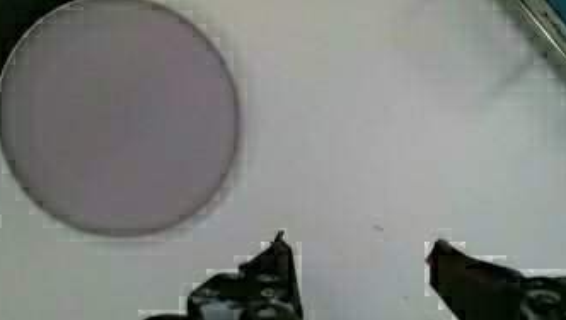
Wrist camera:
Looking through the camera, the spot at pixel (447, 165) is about 54.1 centimetres away.
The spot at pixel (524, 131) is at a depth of 54.7 centimetres.
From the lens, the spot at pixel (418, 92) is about 54.3 centimetres away.
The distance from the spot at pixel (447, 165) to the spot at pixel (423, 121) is 5.1 centimetres.
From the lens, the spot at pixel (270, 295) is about 12.1 centimetres away.
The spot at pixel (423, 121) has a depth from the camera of 54.2 centimetres.
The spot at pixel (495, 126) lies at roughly 54.6 centimetres from the camera.
